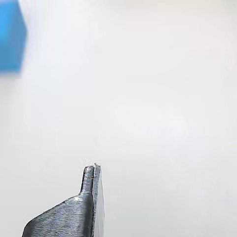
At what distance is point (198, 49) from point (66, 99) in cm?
12.4

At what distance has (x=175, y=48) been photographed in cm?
29.4

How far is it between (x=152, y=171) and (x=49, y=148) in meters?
0.082

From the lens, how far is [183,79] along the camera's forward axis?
282 millimetres

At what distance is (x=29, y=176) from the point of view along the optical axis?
0.253 m

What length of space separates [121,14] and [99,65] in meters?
0.062

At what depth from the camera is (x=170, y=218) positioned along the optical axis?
0.783 feet

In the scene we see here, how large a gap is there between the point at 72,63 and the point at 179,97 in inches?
3.76

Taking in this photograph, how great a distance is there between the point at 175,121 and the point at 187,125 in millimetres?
10

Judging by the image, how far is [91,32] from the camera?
0.992ft

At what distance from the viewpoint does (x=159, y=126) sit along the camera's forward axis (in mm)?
266

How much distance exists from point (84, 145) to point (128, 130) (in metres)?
0.036

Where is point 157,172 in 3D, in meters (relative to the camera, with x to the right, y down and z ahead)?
(0.029, 0.040, 0.252)

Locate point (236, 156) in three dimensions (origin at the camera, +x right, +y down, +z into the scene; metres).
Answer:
(0.093, 0.030, 0.255)

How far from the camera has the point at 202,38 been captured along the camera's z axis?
0.978 ft

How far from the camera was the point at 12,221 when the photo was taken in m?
0.239

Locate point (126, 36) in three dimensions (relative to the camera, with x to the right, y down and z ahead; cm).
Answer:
(0.6, -7.4, 30.0)

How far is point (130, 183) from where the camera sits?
249 mm
